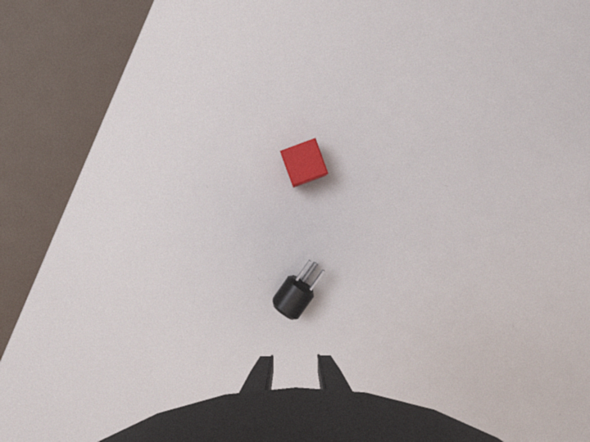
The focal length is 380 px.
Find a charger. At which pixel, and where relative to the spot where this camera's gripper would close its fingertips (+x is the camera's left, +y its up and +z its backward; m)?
(296, 293), offset (-0.001, 0.003, -0.127)

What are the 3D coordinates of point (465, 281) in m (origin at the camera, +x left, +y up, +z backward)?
(-0.138, -0.049, -0.303)

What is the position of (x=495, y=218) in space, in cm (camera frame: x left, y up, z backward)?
(-16.0, 0.2, -30.0)

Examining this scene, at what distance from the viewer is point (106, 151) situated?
0.975 ft

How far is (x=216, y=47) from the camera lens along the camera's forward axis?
0.962 ft

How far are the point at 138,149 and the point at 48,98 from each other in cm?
58.4

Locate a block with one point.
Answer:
[304, 162]

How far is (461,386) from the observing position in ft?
1.01

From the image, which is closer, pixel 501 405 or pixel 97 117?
pixel 501 405

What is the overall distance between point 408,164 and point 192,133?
0.17 metres

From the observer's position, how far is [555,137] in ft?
0.97

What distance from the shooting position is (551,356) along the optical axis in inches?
12.03

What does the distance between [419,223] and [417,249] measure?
2.0 centimetres

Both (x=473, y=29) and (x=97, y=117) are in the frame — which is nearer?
(x=473, y=29)

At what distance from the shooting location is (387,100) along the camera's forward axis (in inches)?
11.63

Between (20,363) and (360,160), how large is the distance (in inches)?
12.61

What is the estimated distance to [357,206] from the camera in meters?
0.30

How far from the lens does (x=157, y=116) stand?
296mm
